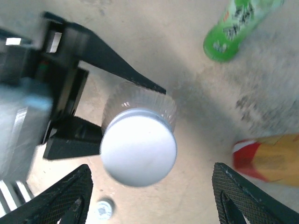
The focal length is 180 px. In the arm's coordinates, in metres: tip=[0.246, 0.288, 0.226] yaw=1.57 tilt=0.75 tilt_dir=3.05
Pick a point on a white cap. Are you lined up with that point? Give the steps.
White cap: at (139, 151)
Where the gripper would land if lowered straight down: (152, 173)
Gap right in the picture ~ -0.007 m
Gap up in the picture ~ 0.011 m
Picture right, in the arm's axes = (cos(yaw), sin(yaw)) = (cos(1.57), sin(1.57)) = (0.001, 1.000)
Picture up, in the arm's axes = (-sin(yaw), cos(yaw)) = (-1.000, 0.001)
Move = gap right * picture right + gap up * picture up = -0.007 * (0.001, 1.000) + 0.011 * (-1.000, 0.001) = (-0.011, -0.007) m
New position = tip + move = (0.246, 0.288) + (-0.011, -0.007) = (0.235, 0.281) m
Distance to move = sqrt((-0.011)**2 + (-0.007)**2) = 0.013 m
Lined up (within 0.02 m)? 0.013 < 0.02, so yes
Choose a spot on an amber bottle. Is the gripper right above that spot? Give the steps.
Amber bottle: at (271, 156)
Where the gripper would land if lowered straight down: (152, 173)
Gap right in the picture ~ 0.158 m
Gap up in the picture ~ 0.009 m
Picture right, in the arm's axes = (cos(yaw), sin(yaw)) = (cos(1.57), sin(1.57)) = (0.001, 1.000)
Picture up, in the arm's axes = (-sin(yaw), cos(yaw)) = (-1.000, 0.001)
Move = gap right * picture right + gap up * picture up = 0.158 * (0.001, 1.000) + 0.009 * (-1.000, 0.001) = (-0.009, 0.158) m
New position = tip + move = (0.246, 0.288) + (-0.009, 0.158) = (0.237, 0.446) m
Distance to move = sqrt((-0.009)**2 + 0.158**2) = 0.158 m
Lined up (within 0.02 m)? 0.158 >= 0.02, so no
